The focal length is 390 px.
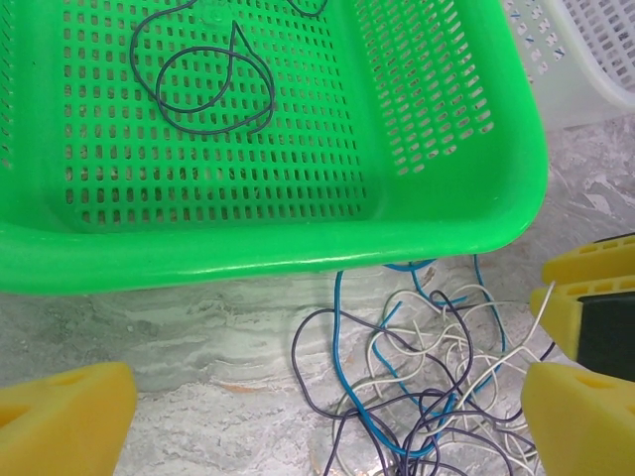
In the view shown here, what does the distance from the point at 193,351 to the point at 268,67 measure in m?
0.179

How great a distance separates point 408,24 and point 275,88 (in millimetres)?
94

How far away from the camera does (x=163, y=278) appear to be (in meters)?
0.104

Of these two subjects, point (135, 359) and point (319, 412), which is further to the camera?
point (319, 412)

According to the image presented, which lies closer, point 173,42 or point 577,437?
point 577,437

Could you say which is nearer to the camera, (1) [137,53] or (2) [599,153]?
(1) [137,53]

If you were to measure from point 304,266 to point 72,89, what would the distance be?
169mm

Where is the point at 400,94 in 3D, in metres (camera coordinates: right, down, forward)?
(0.051, -0.094, 0.252)

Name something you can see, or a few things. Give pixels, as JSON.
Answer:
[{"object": "cables", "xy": [437, 397]}]

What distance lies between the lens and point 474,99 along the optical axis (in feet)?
0.689

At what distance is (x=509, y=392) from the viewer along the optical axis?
0.258 meters

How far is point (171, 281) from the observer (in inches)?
4.13

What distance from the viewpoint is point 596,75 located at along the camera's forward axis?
0.724 feet

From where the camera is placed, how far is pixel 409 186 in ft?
0.802

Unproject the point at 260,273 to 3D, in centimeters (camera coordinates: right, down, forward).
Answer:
(-1.8, 1.0, 11.5)

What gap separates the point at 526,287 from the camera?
29.6 centimetres

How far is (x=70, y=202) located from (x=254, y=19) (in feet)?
0.555

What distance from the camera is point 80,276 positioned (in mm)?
95
